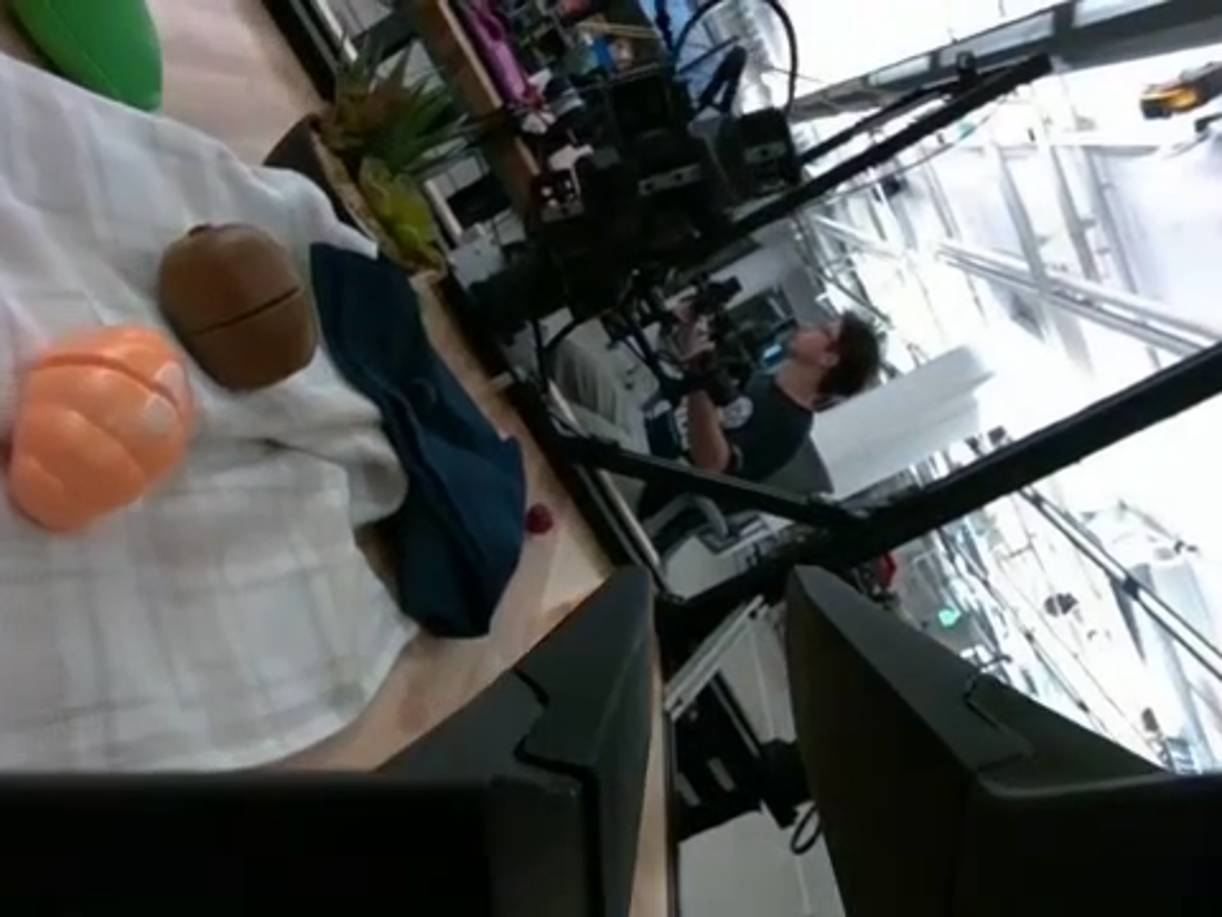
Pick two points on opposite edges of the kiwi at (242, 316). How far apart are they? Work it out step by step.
Physical span ~ 6.6 cm
Edges: (198, 228), (276, 383)
Apparent span = sqrt((276 - 198)**2 + (383 - 228)**2) = 174 px
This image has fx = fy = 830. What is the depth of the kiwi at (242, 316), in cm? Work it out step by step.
Depth = focal length * physical span / apparent span = 830 * 6.6 / 174 = 31.5 cm
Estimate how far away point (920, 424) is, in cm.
435.9
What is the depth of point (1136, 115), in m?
3.356
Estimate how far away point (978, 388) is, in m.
4.343
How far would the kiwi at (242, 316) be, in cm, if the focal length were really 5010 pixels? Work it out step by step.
Depth = focal length * physical span / apparent span = 5010 * 6.6 / 174 = 190.0 cm
